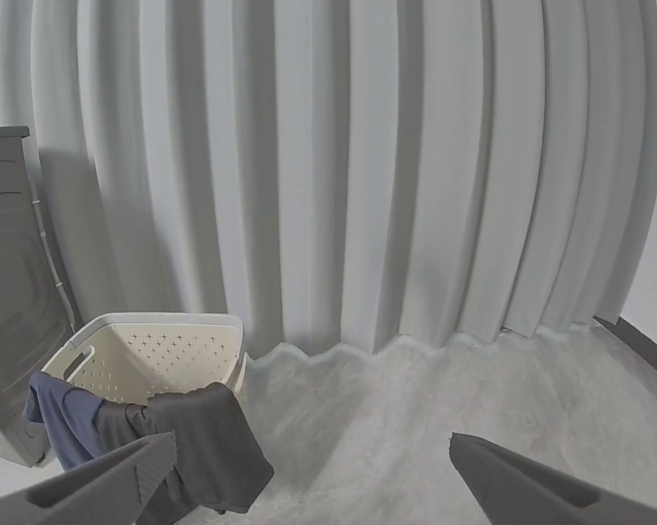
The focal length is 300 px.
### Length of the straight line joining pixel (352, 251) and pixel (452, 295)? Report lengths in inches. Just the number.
14.7

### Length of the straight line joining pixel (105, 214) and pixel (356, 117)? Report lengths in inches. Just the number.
30.2

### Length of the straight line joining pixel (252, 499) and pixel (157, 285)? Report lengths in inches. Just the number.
29.3

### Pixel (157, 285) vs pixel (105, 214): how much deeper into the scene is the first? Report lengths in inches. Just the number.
6.8

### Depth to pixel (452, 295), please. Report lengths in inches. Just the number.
37.8

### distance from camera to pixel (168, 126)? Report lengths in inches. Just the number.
26.6

